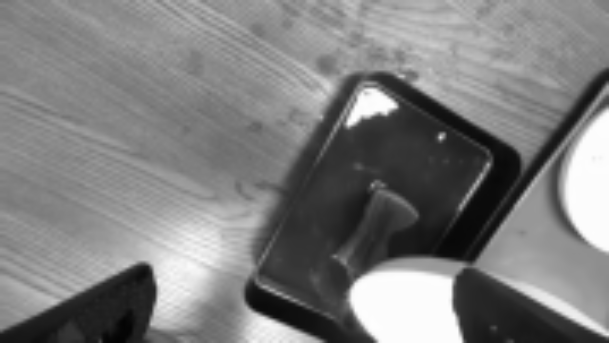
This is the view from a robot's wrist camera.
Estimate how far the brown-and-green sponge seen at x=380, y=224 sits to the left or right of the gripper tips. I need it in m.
right 0.081 m
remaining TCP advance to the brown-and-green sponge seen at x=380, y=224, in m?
roughly 0.202 m
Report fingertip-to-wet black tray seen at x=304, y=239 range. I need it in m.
roughly 0.250 m
